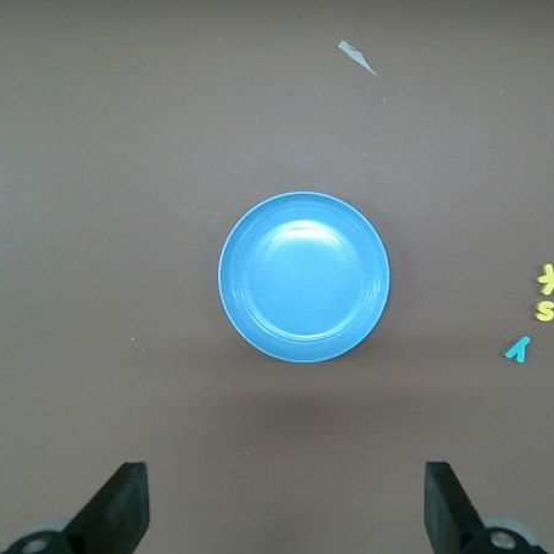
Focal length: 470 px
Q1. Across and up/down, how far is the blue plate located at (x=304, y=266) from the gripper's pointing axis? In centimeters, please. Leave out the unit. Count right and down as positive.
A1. [-0.6, -6.2]

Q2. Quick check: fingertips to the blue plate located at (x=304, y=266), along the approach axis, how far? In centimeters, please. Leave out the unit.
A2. 39.9

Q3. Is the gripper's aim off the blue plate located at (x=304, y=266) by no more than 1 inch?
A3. no

